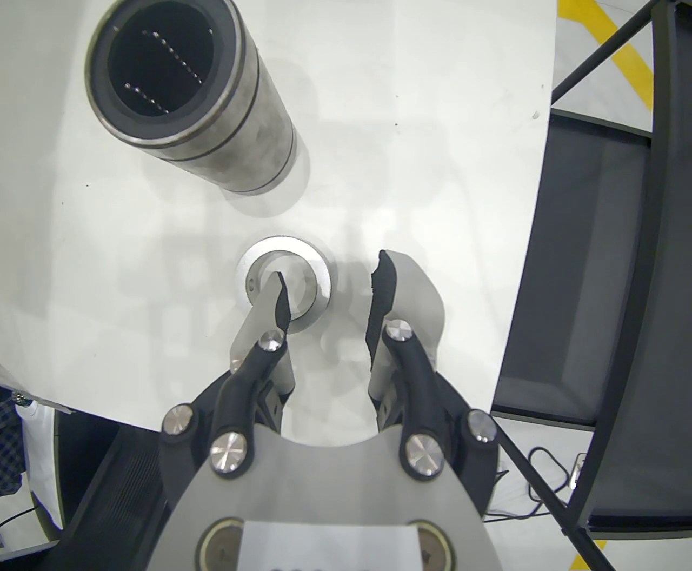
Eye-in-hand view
Q: Work out which of the spot at (131, 445) and the spot at (375, 86) is closer to the camera.
A: the spot at (375, 86)
Q: what's the real distance the spot at (499, 167) to the spot at (233, 386)
A: 0.149 m
Q: How far apart, point to point, are the spot at (472, 344) and the spot at (131, 445)?
A: 0.661 m
Q: How far does the camera sit from the spot at (526, 68)?
A: 0.117 m
Q: In terms of depth, which comes first from the camera: the spot at (233, 386) or the spot at (499, 167)?
A: the spot at (233, 386)
Q: Can you see whether the spot at (472, 344) or the spot at (155, 440) is farther from the camera?
A: the spot at (155, 440)
Q: How far do you reckon the spot at (375, 86) is from the spot at (155, 440)?
A: 0.681 m
